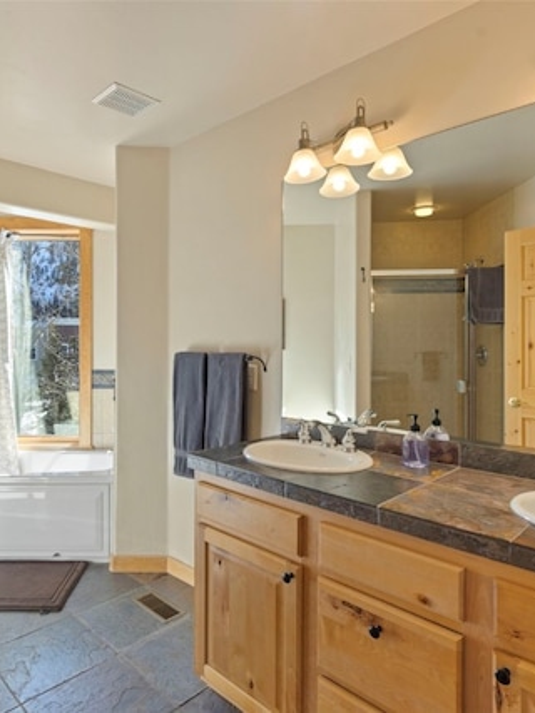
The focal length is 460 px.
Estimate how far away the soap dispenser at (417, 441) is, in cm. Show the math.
Edge pixels: (415, 413), (415, 469)
Actual span ≈ 18.9 cm
Span in the image = 469 - 413 = 56 px
Depth = focal length · actual span / span in the image = 460 · 18.9 / 56 = 155.2 cm
